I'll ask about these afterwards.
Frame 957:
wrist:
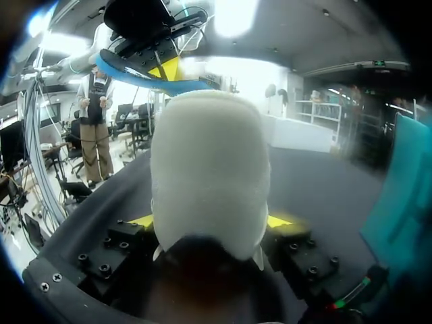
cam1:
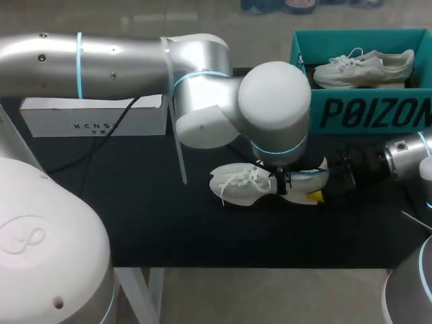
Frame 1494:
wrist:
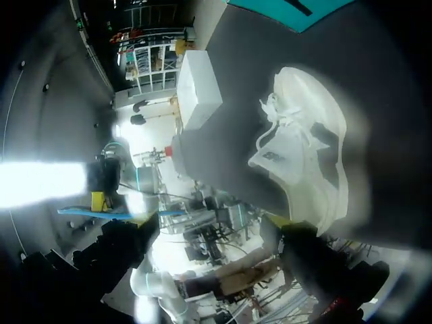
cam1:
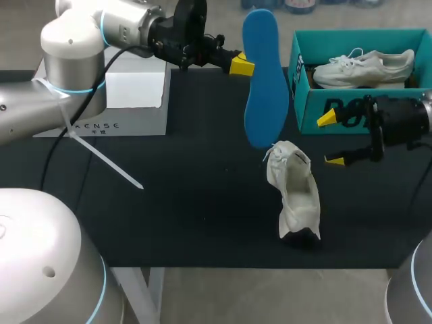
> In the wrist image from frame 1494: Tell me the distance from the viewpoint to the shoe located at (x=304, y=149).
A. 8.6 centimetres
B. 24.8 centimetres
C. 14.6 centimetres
C
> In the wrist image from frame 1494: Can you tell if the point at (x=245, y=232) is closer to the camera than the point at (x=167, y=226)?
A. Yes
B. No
B
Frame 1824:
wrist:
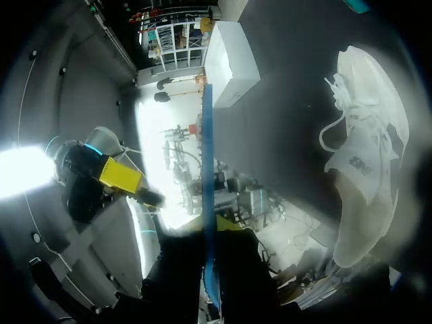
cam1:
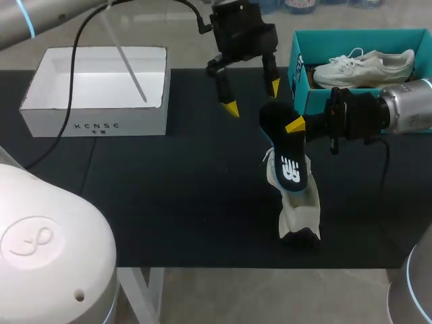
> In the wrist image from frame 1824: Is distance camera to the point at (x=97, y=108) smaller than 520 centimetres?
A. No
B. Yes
B
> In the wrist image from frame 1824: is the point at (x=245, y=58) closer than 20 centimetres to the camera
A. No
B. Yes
A
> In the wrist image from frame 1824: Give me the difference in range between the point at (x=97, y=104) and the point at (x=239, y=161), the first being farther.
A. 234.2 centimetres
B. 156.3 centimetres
B
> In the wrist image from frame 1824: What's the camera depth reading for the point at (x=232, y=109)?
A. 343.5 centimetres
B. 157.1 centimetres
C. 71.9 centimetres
C
